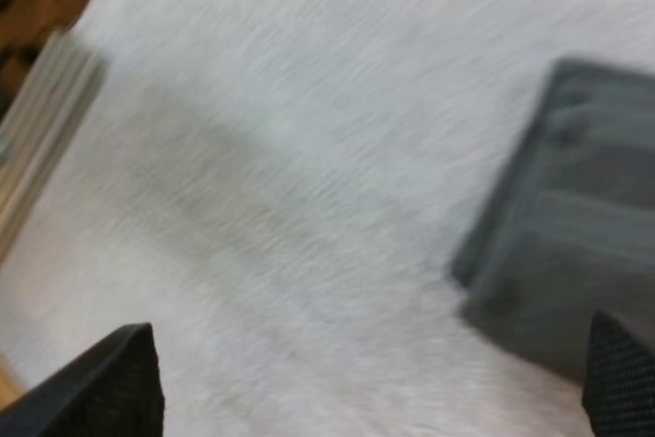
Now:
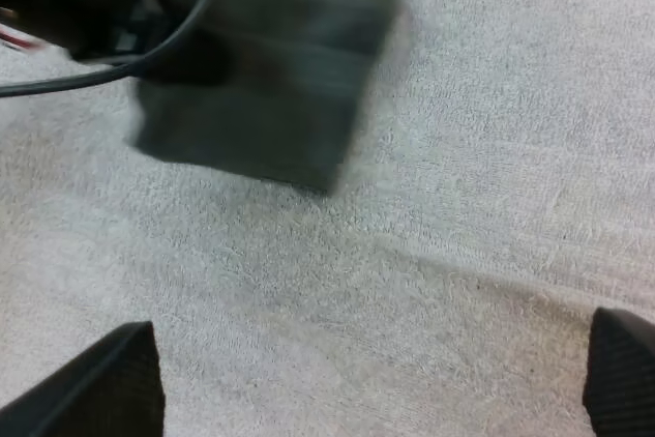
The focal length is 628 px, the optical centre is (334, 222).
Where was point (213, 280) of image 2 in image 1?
[309, 340]
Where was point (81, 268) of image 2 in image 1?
[174, 292]
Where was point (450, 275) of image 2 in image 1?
hidden
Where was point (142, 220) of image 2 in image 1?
[243, 254]
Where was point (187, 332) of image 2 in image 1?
[273, 393]
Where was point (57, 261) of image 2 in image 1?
[152, 278]
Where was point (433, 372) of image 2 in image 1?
out of view
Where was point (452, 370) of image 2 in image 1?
out of view
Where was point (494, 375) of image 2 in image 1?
out of view
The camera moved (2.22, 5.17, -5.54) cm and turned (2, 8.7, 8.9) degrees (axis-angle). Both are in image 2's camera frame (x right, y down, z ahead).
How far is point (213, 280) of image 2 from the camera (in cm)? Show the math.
In image 1: (309, 340)
Lens distortion: small
With the camera's turn undone = (309, 340) rotated by (-2, -8.7, -8.9) degrees = (233, 375)
Shift in y = 375 − 280 = 95 px
Pixels from centre = 375 − 222 = 153 px
Depth = (focal length × move down − pixels from centre × move ahead) / shift = (628 × 5.17 − 153 × (-5.54)) / 95 = (3246.76 − (-847.62)) / 95 = 4094.38 / 95 = 43.1 cm
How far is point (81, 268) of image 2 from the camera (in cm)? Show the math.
In image 1: (174, 292)
Lens distortion: small
With the camera's turn undone = (174, 292) rotated by (-2, -8.7, -8.9) degrees = (82, 351)
Shift in y = 351 − 268 = 83 px
Pixels from centre = 351 − 222 = 129 px
Depth = (focal length × move down − pixels from centre × move ahead) / shift = (628 × 5.17 − 129 × (-5.54)) / 83 = (3246.76 − (-714.66)) / 83 = 3961.42 / 83 = 47.7 cm
